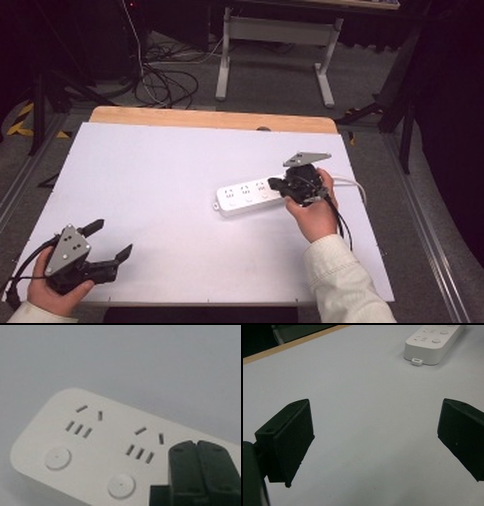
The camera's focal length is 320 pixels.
(1) Which one is closer up, the point at x=85, y=328 or the point at x=77, y=486?
A. the point at x=77, y=486
B. the point at x=85, y=328
Solution: A
(2) From the camera's point of view, how much farther is the point at x=174, y=359 than the point at x=101, y=489?
A. 19.7 cm
B. 4.5 cm
C. 2.1 cm
D. 9.4 cm
Solution: D
(3) What's the distance from my viewpoint to the strip located at x=91, y=454?
A. 18.5 cm
B. 30.1 cm
Solution: A
(4) distance from camera to the point at x=117, y=423?
A. 19.5 cm
B. 11.2 cm
Solution: A
(5) Estimate how far from the lens the point at x=123, y=441 is.
A. 18.7 cm
B. 11.3 cm
C. 6.9 cm
Solution: A
(6) distance camera the point at x=56, y=416
A. 81.4 cm
B. 40.8 cm
C. 20.5 cm
Solution: C
